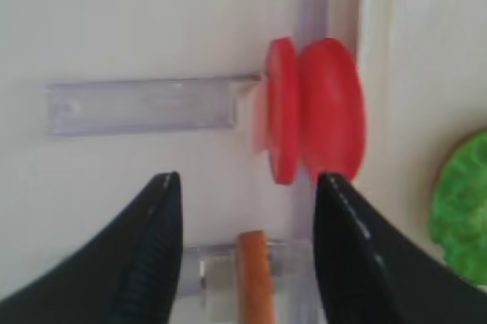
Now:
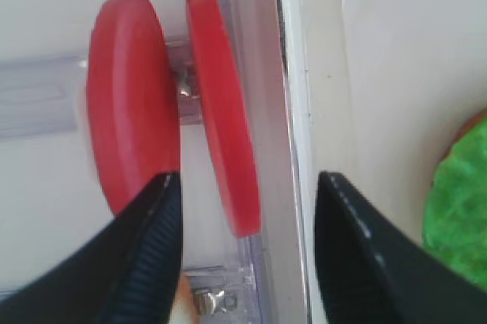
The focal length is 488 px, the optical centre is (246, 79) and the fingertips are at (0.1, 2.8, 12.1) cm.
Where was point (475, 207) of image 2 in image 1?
[465, 196]
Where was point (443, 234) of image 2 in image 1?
[443, 212]
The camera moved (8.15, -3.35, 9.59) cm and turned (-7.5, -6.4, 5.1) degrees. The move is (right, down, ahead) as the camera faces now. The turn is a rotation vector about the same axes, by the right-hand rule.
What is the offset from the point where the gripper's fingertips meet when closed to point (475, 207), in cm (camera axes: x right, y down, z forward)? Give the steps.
Match in image 1: (465, 196)
Lens distortion: small
Corrected for the turn = (465, 196) rotated by (7.5, 6.4, -5.1) degrees = (536, 112)
Parallax in y = 112 − 207 = -95 px
Pixels from centre = 112 − 79 = 33 px
Depth = (focal length × move down − pixels from centre × move ahead) / parallax = (488 × (-3.35) − 33 × 9.59) / (-95) = (-1634.8 − 316.47) / (-95) = -1951.27 / (-95) = 20.5 cm
Right of the camera = (x − centre x) × depth / focal length = (475 − 246) × 20.5 / 488 = 9.6 cm
Down from the camera = (y − centre y) × depth / focal length = (207 − 79) × 20.5 / 488 = 5.4 cm
From the fingertips = (right, down, depth) − fingertips = (9.6, 5.4, 20.5) − (0.1, 2.8, 12.1) = (9.5, 2.6, 8.4) cm
Between the fingers? no
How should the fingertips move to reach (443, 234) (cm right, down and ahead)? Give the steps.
Match in image 1: (443, 212)
Lens distortion: small
Corrected for the turn = (443, 212) rotated by (7.5, 6.4, -5.1) degrees = (512, 130)
Parallax in y = 130 − 234 = -104 px
Pixels from centre = 130 − 79 = 51 px
Depth = (focal length × move down − pixels from centre × move ahead) / parallax = (488 × (-3.35) − 51 × 9.59) / (-104) = (-1634.8 − 489.09) / (-104) = -2123.89 / (-104) = 20.4 cm
Right of the camera = (x − centre x) × depth / focal length = (443 − 246) × 20.4 / 488 = 8.2 cm
Down from the camera = (y − centre y) × depth / focal length = (234 − 79) × 20.4 / 488 = 6.5 cm
From the fingertips = (right, down, depth) − fingertips = (8.2, 6.5, 20.4) − (0.1, 2.8, 12.1) = (8.1, 3.7, 8.3) cm
Between the fingers? no
